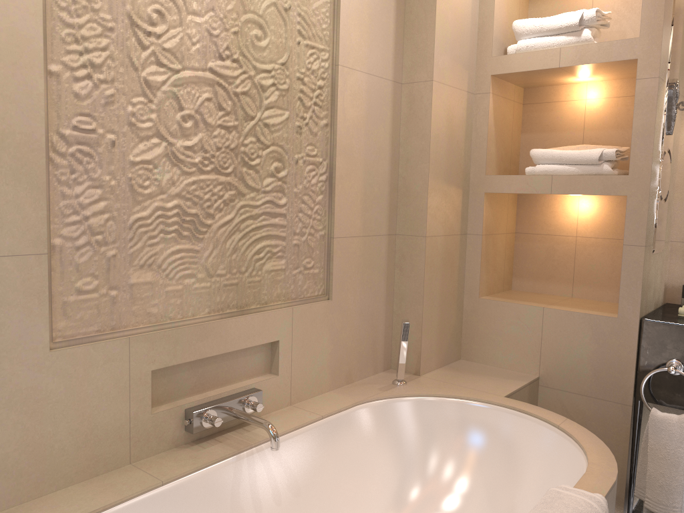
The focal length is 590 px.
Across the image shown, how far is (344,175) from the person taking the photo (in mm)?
2266

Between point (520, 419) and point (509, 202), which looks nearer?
point (520, 419)

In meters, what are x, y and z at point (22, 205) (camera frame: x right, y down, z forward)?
(-0.74, -0.12, 1.37)

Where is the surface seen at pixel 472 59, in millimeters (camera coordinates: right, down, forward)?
(587, -887, 2662)

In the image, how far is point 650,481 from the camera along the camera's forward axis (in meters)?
2.25

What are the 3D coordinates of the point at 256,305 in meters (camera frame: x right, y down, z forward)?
(-0.29, 0.17, 2.01)

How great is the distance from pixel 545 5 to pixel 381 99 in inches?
43.1

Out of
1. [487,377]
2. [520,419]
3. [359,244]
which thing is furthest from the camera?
[487,377]

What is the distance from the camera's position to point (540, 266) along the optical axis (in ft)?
9.65

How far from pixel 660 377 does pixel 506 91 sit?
1418mm

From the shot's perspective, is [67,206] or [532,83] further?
[532,83]

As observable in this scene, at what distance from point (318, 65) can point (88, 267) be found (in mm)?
1100

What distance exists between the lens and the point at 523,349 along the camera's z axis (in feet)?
8.63

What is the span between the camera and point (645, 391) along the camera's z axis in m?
2.33

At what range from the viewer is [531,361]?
2.61m

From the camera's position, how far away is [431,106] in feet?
7.97

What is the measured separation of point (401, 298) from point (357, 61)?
3.28ft

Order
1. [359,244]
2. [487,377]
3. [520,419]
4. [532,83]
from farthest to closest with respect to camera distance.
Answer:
[532,83], [487,377], [359,244], [520,419]

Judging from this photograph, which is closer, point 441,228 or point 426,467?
point 426,467

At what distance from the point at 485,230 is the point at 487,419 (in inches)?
35.3

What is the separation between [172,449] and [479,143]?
184 cm

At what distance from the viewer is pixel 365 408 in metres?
2.21

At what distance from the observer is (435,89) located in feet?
8.00
